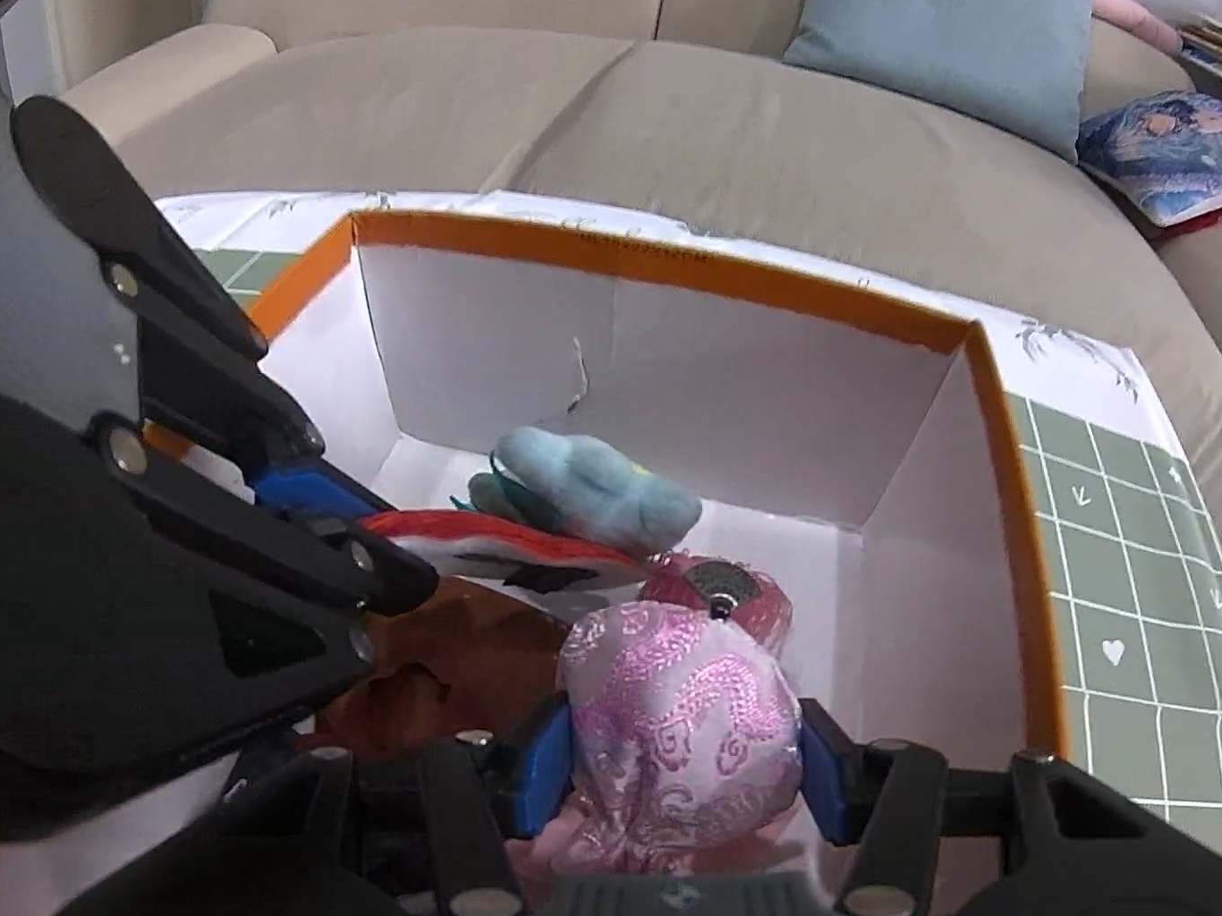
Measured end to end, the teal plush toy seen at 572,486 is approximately 0.055 m.
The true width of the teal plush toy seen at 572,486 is 0.025 m.
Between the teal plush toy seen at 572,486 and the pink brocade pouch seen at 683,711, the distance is 0.061 m.
